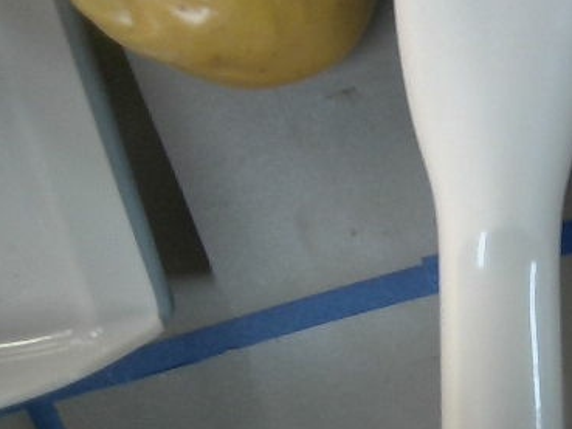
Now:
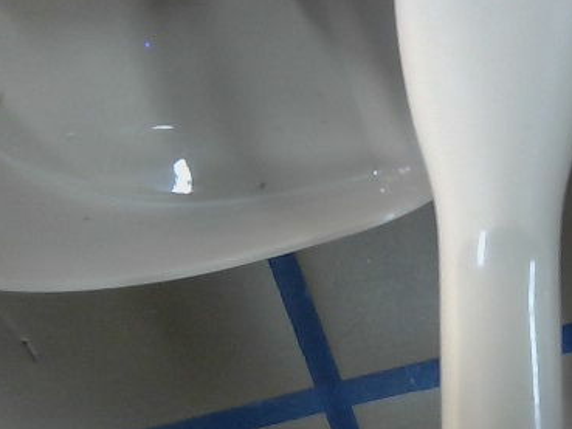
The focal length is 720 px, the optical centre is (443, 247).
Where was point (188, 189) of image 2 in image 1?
out of view
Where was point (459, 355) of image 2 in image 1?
moved
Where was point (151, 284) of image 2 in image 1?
out of view
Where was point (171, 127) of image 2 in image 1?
out of view
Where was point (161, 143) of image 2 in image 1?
out of view
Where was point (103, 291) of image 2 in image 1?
out of view
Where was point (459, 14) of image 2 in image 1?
moved
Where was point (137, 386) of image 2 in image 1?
out of view
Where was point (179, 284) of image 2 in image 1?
out of view
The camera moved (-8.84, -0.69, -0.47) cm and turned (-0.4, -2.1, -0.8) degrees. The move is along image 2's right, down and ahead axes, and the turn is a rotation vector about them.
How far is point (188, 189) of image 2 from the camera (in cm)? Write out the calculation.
Match in image 1: out of view, so can't triangulate
Depth by eye ≈ 22.7 cm
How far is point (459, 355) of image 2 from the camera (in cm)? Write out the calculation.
Match in image 1: it moved, so can't triangulate
Depth by eye ≈ 13.7 cm
